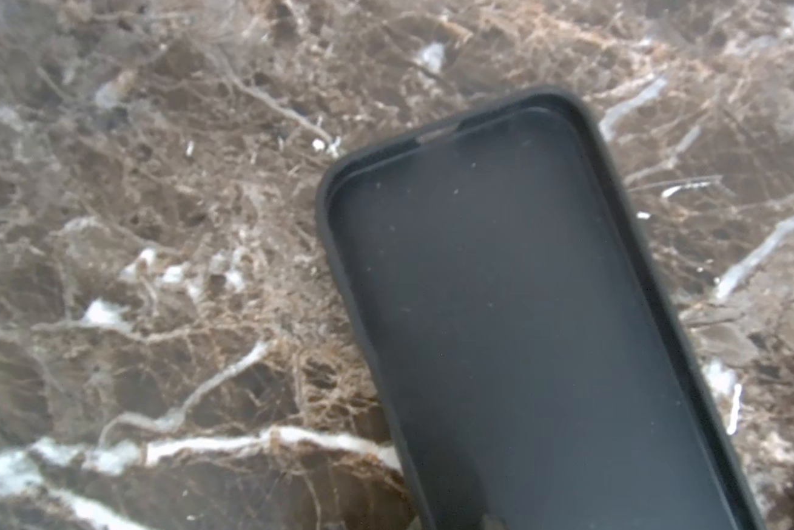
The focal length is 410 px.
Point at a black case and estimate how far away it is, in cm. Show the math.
Location: (553, 415)
Endpoints: (407, 480), (699, 371)
Span in pixels = √((699 - 407)² + (480 - 371)²) = 312 px
Actual span ≈ 7.7 cm
Distance from the camera = focal length · actual span / span in pixels = 410 · 7.7 / 312 = 10.1 cm
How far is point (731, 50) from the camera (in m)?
0.116
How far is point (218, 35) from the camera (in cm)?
10.9
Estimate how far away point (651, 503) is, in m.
0.103
